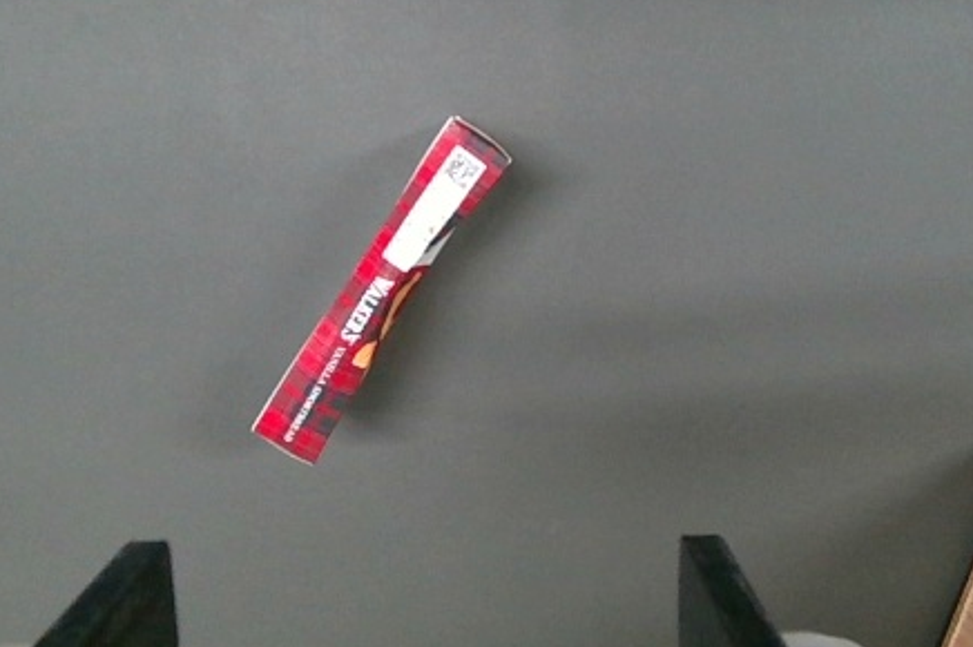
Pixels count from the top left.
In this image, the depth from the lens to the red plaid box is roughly 48 cm.
